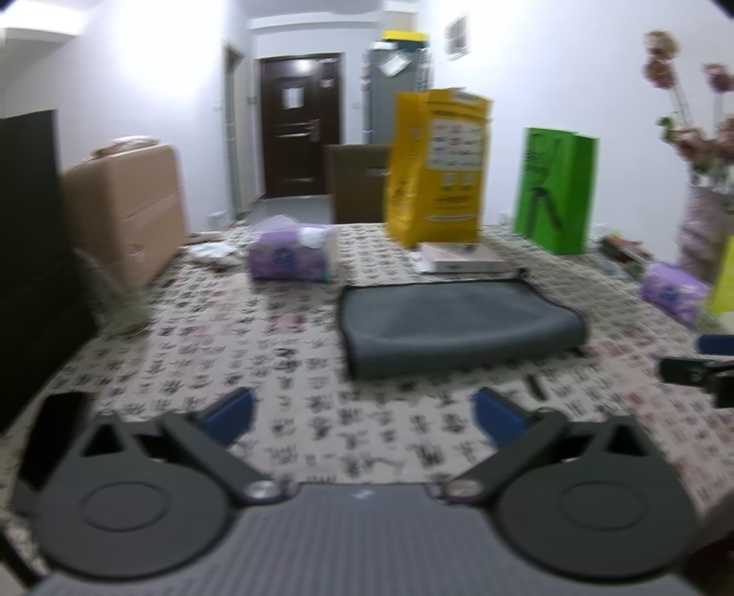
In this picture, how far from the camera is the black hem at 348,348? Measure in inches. Roughly 12.9 in from the viewpoint.
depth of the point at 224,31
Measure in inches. I'd estimate 95.8 in.
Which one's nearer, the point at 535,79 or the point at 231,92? The point at 535,79 is the nearer one.
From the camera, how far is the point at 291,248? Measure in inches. Looks like 19.5 in.
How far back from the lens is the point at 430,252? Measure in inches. Depth: 22.3 in.
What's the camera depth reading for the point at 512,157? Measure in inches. Its depth is about 59.5 in.
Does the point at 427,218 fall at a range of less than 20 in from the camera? no
